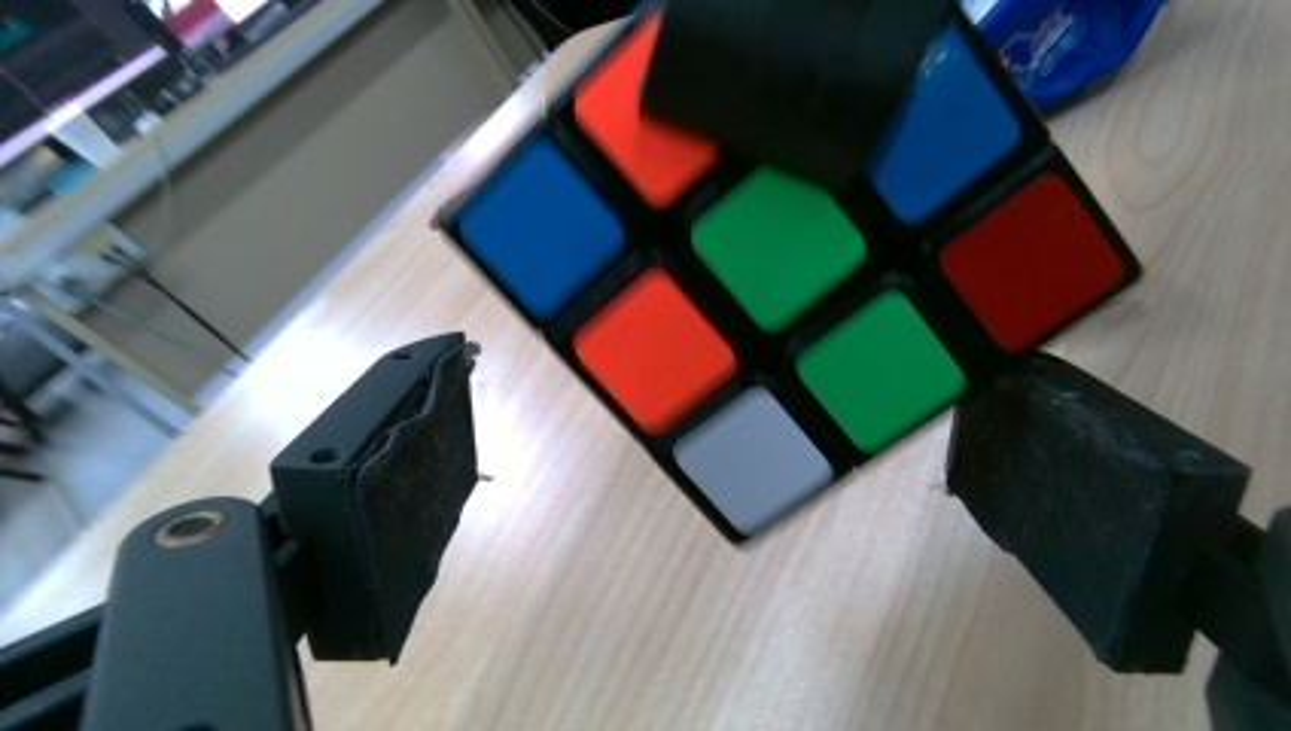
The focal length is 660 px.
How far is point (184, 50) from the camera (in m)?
1.416
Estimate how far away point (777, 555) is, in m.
0.174
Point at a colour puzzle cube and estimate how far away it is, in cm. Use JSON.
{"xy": [777, 312], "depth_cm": 7.6}
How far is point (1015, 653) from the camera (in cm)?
13.5
